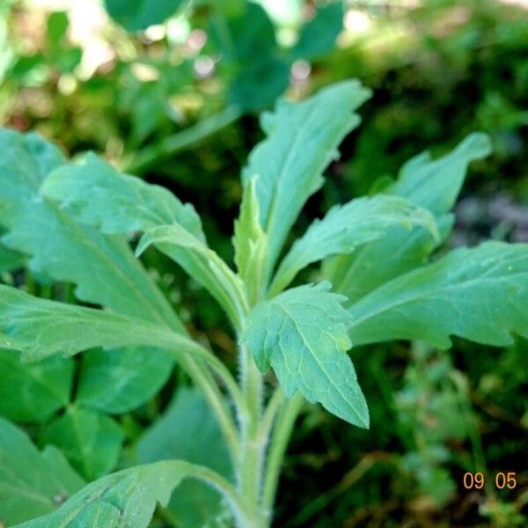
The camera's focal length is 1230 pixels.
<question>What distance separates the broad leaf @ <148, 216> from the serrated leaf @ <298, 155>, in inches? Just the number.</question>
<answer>1.8</answer>
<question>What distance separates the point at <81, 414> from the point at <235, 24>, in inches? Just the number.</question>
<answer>6.2</answer>
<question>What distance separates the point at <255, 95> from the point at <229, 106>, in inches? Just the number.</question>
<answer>0.5</answer>
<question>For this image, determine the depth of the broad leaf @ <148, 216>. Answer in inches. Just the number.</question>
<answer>10.2</answer>
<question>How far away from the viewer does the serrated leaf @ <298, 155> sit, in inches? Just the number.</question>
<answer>11.3</answer>
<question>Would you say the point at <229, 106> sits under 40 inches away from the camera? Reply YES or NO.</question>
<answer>YES.</answer>
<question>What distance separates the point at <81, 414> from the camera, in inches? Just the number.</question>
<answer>11.3</answer>
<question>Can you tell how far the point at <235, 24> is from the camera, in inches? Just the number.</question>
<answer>15.5</answer>
